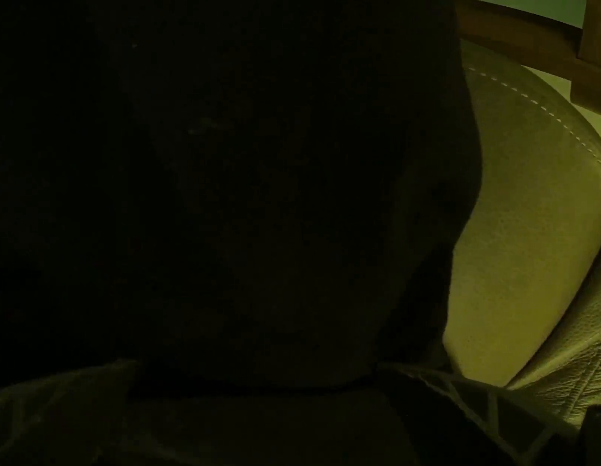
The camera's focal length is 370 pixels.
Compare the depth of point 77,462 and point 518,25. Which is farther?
Point 518,25.
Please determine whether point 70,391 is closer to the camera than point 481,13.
Yep.
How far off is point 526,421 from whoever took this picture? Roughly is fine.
68 millimetres.
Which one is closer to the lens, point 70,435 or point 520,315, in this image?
Point 70,435.
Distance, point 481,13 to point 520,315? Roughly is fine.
362 millimetres.
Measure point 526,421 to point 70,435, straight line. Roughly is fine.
104 millimetres.
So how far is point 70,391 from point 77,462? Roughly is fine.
20 millimetres.
